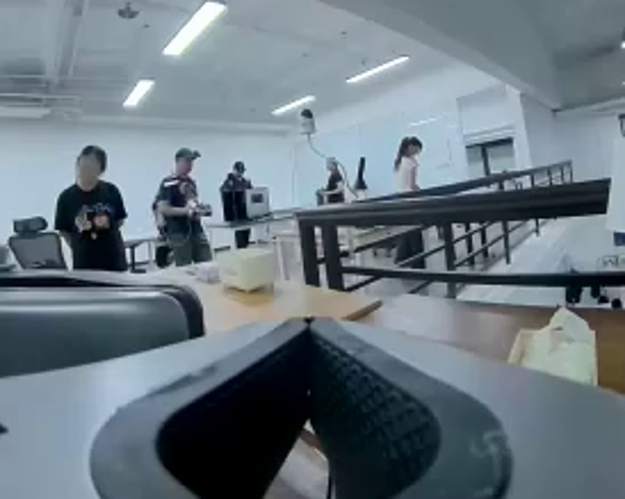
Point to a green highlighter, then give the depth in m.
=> I'd need a view that shows the green highlighter, and this one doesn't.
Farther one, the spot at (92, 35) or the spot at (617, 126)? Reply in plain English.
=> Looks like the spot at (617, 126).
Could you work out the distance between the tissues @ (566, 349) and the spot at (238, 135), in m? Round it. Reply in plain English.
=> Approximately 6.0 m.
Give me the depth of the spot at (416, 315). Answer in m. Round it. Reply in plain English.
=> Depth: 0.9 m.
